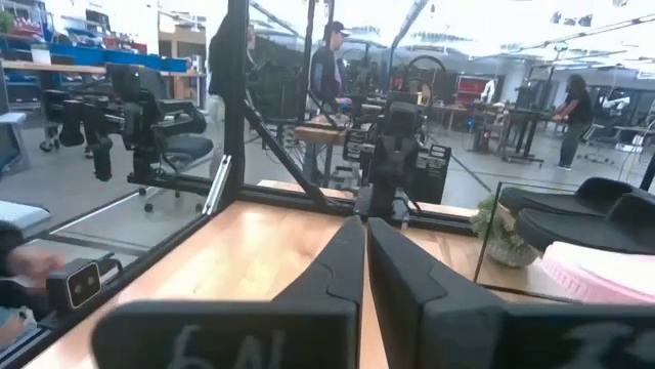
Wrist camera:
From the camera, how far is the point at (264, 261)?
Around 55.3 centimeters

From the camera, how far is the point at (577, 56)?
Around 445.0 centimeters

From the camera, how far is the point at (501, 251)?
Around 59.2 centimeters

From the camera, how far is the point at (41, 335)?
Around 35.5 centimeters

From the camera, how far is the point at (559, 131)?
Around 469.7 centimeters

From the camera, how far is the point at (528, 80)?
Around 463.6 centimeters

